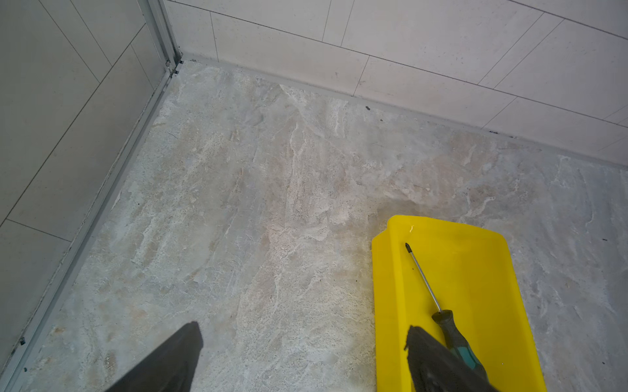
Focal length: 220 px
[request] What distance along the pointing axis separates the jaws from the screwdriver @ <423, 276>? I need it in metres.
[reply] Roughly 0.190m ahead of the tips.
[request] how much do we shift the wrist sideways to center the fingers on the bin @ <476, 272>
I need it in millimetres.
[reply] Close to 268mm to the right.
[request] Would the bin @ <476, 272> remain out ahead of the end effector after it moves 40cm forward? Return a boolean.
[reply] false
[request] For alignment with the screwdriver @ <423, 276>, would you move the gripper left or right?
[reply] Right.
